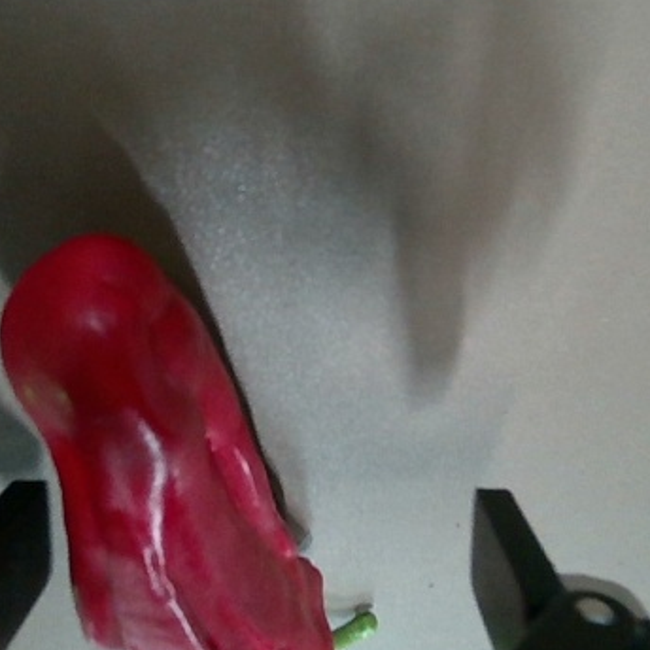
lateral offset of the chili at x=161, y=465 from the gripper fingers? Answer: 0.012 meters to the left
